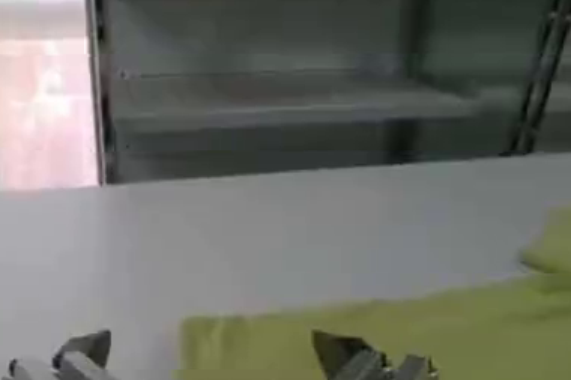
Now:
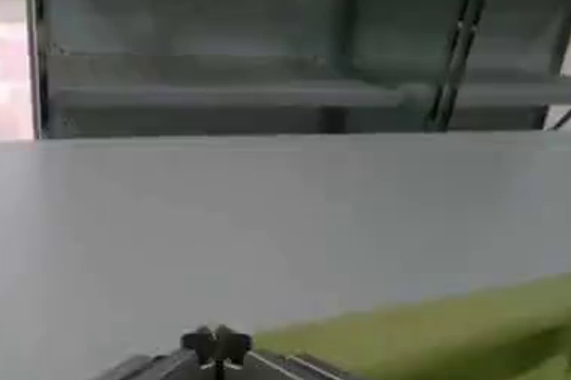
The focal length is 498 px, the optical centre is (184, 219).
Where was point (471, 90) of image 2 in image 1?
[563, 92]
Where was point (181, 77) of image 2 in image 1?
[243, 96]
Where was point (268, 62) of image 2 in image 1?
[332, 73]
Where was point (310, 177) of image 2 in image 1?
[396, 221]
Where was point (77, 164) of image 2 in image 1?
[146, 213]
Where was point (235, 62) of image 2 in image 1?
[298, 76]
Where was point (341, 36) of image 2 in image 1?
[411, 42]
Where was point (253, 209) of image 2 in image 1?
[337, 265]
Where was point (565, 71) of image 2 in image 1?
out of view
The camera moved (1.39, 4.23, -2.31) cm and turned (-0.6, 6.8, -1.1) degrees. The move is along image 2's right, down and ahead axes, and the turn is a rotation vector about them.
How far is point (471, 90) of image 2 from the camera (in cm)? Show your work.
In image 1: (563, 92)
Lens distortion: small
Corrected for the turn = (563, 92) rotated by (0.6, -6.8, 1.1) degrees = (480, 103)
Shift in y = 103 - 90 = 13 px
Pixels from centre = 103 - 219 = -116 px
Depth = (focal length * move down - pixels from centre * move ahead) / shift = (498 * 4.23 - (-116) * (-2.31)) / 13 = (2106.54 - 267.96) / 13 = 1838.58 / 13 = 141.4 cm
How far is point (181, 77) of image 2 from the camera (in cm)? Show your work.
In image 1: (243, 96)
Lens distortion: small
Corrected for the turn = (243, 96) rotated by (0.6, -6.8, 1.1) degrees = (186, 92)
Shift in y = 92 - 77 = 15 px
Pixels from centre = 92 - 219 = -127 px
Depth = (focal length * move down - pixels from centre * move ahead) / shift = (498 * 4.23 - (-127) * (-2.31)) / 15 = (2106.54 - 293.37) / 15 = 1813.17 / 15 = 120.9 cm
